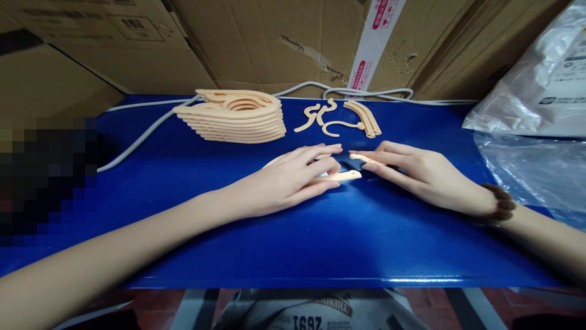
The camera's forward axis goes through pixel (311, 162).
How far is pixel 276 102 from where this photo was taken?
0.195 meters

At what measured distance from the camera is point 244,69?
0.293m

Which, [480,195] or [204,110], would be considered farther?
[204,110]

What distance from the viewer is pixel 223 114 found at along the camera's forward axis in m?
0.188

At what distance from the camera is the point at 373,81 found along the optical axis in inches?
12.24

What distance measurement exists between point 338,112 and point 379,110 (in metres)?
0.156

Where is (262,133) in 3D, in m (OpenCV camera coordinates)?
(-0.074, -0.059, 0.225)

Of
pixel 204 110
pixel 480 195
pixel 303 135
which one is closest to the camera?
pixel 480 195

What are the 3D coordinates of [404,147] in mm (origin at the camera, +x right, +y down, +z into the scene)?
(112, -24, 179)

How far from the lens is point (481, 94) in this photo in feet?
1.063

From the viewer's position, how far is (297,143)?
0.257 meters

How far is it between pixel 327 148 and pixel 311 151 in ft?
0.076

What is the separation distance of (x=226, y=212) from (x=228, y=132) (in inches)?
6.03

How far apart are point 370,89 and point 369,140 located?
17.7 centimetres

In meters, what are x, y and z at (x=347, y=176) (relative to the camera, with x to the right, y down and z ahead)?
(0.043, 0.021, 0.177)

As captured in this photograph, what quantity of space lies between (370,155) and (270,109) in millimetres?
149

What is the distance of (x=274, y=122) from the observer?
212 mm

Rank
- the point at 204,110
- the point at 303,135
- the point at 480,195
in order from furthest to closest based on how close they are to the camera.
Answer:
1. the point at 303,135
2. the point at 204,110
3. the point at 480,195

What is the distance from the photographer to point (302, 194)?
15.8 centimetres

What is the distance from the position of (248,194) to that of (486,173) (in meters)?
0.351

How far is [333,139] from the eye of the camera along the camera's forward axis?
260mm

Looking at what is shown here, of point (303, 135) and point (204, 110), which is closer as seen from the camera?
point (204, 110)
